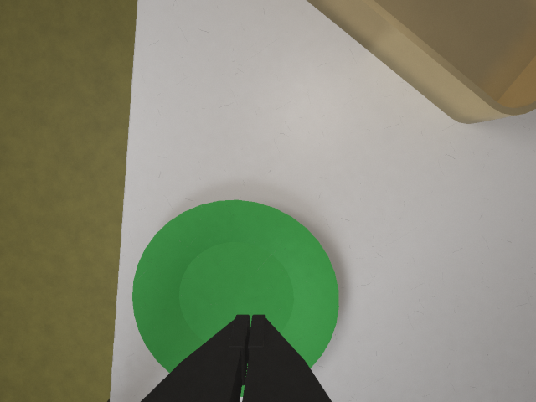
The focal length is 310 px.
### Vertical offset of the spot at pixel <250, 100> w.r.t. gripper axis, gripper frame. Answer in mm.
147 millimeters up

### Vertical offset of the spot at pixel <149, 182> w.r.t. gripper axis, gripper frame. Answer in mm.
59 millimeters up

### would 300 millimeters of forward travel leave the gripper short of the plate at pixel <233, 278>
No

